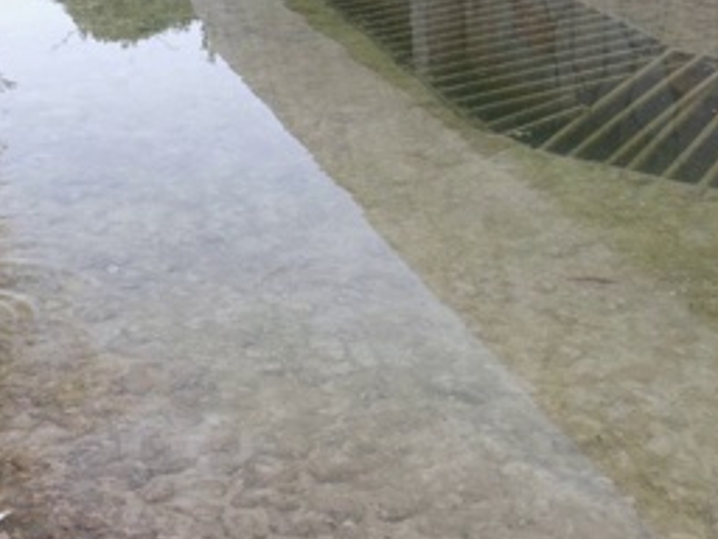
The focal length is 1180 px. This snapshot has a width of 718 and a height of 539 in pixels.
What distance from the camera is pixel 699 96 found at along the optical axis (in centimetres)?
527

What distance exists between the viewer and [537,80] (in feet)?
18.2

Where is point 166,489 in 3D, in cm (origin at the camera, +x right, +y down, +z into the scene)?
(-46, 53, 284)

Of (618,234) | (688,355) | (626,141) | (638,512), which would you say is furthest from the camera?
(626,141)

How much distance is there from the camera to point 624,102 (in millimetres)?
5257

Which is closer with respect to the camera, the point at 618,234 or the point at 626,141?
the point at 618,234

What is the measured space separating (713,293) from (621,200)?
699mm

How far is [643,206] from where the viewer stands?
429 centimetres

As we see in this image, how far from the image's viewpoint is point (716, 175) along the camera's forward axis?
453 cm

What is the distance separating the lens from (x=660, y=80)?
5.50 metres

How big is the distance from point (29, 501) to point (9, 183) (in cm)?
198

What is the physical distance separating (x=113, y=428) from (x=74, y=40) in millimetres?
3749

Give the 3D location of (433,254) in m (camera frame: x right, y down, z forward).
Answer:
(0.24, -0.05, 3.97)

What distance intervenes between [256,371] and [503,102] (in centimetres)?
242

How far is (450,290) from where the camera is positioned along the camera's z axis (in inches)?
148

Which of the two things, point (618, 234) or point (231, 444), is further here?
point (618, 234)

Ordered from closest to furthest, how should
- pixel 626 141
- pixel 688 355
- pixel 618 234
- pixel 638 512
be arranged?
pixel 638 512
pixel 688 355
pixel 618 234
pixel 626 141

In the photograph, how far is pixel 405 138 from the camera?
4.93m

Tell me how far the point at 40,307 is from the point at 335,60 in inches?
106

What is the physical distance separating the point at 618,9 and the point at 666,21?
32 centimetres

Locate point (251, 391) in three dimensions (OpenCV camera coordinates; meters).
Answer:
(-0.30, 0.33, 3.21)

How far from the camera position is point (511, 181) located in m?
4.52
